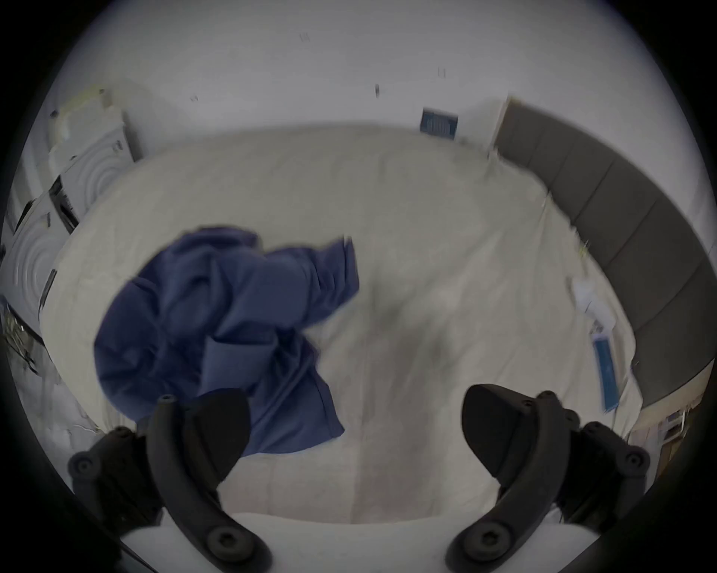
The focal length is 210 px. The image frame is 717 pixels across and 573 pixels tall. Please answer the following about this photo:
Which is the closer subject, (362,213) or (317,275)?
(317,275)

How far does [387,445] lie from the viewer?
14.9 centimetres

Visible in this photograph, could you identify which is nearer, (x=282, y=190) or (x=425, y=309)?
(x=425, y=309)

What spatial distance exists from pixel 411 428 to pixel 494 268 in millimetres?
235

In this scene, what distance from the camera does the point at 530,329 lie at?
8.29 inches

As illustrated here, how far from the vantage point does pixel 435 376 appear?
0.605 feet

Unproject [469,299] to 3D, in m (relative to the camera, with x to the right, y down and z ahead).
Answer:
(0.132, 0.015, 0.232)

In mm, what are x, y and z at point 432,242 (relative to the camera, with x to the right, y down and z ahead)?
(104, -63, 283)

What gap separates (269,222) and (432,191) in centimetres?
29.6

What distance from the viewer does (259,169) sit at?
390 millimetres

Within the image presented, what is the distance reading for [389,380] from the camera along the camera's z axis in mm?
182

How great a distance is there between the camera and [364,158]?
0.44 meters

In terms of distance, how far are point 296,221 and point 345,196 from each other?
0.10 meters

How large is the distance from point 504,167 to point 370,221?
1.970 feet

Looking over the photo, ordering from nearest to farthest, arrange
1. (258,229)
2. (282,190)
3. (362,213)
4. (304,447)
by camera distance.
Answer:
(304,447), (258,229), (362,213), (282,190)

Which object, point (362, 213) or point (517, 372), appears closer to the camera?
point (517, 372)

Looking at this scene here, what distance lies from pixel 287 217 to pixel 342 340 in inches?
8.06

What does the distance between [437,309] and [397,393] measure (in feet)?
0.33

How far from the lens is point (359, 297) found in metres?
0.23

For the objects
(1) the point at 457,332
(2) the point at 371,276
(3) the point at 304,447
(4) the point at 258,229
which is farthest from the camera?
(4) the point at 258,229

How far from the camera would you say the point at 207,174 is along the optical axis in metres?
0.39

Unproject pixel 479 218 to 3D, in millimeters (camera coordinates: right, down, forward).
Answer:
(214, -122, 326)

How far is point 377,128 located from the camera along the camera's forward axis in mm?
659
